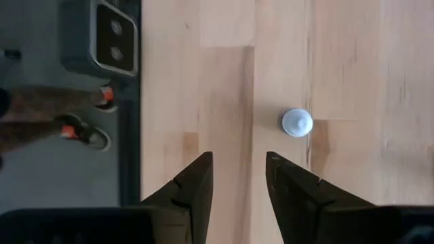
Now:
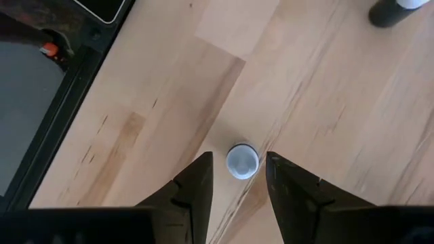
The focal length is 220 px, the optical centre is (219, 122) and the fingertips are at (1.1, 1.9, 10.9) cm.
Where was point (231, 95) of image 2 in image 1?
[256, 79]
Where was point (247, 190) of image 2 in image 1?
[309, 147]
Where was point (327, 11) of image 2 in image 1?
out of view
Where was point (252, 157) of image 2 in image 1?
[302, 117]
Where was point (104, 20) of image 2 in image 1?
[127, 71]
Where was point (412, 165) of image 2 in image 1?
out of view
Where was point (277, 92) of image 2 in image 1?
[292, 56]
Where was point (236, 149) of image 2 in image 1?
[286, 116]
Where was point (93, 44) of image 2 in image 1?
[127, 96]
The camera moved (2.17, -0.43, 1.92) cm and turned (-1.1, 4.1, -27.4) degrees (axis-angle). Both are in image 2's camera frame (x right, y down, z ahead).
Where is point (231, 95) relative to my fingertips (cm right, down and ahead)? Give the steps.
Same point in image 1: (256, 79)
Lens distortion: small
Corrected for the turn = (256, 79) rotated by (1.1, -4.1, 27.4) degrees = (257, 93)
Shift in x = 257 − 231 = 26 px
Pixels from centre = 257 − 219 = 38 px
Depth = (focal length × move right − pixels from centre × move ahead) / shift = (220 × 2.17 − 38 × 1.92) / 26 = (477.4 − 72.96) / 26 = 404.44 / 26 = 15.6 cm
Right of the camera = (x − centre x) × depth / focal length = (231 − 219) × 15.6 / 220 = 0.9 cm
Down from the camera = (y − centre y) × depth / focal length = (95 − 122) × 15.6 / 220 = -1.9 cm
From the fingertips = (right, down, depth) − fingertips = (0.9, -1.9, 15.6) − (1.1, 1.9, 10.9) = (-0.2, -3.8, 4.7) cm
Would closing now pinch that exact spot? no
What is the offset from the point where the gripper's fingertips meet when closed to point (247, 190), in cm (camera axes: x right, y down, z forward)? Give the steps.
Same point in image 1: (309, 147)
Lens distortion: small
Corrected for the turn = (309, 147) rotated by (1.1, -4.1, 27.4) degrees = (272, 176)
Shift in x = 272 − 247 = 25 px
Pixels from centre = 272 − 219 = 53 px
Depth = (focal length × move right − pixels from centre × move ahead) / shift = (220 × 2.17 − 53 × 1.92) / 25 = (477.4 − 101.76) / 25 = 375.64 / 25 = 15.0 cm
Right of the camera = (x − centre x) × depth / focal length = (247 − 219) × 15.0 / 220 = 1.9 cm
Down from the camera = (y − centre y) × depth / focal length = (190 − 122) × 15.0 / 220 = 4.6 cm
From the fingertips = (right, down, depth) − fingertips = (1.9, 4.6, 15.0) − (1.1, 1.9, 10.9) = (0.8, 2.7, 4.1) cm
Would closing now pinch that exact spot? no
